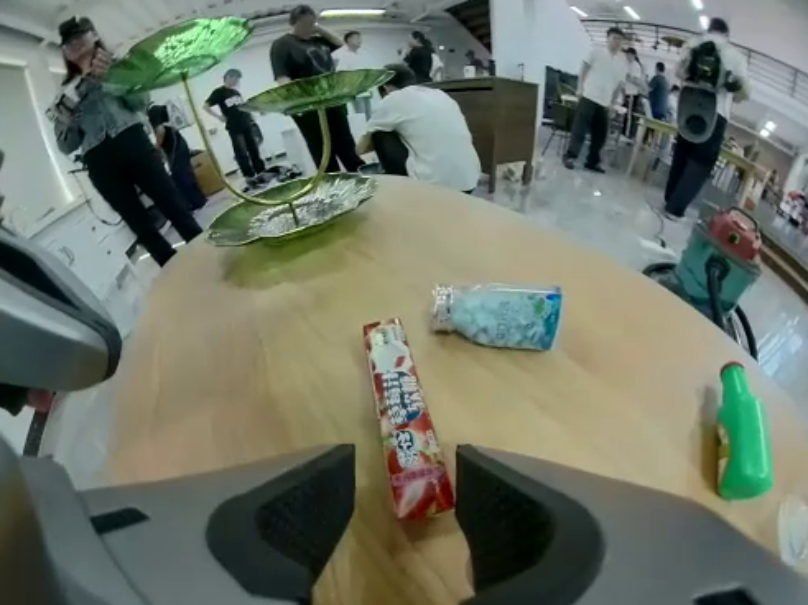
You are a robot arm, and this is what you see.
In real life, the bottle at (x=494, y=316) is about 7.9 cm long.
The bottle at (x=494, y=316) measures 3.8 cm across.
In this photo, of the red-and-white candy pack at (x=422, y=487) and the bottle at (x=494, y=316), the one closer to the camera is the red-and-white candy pack.
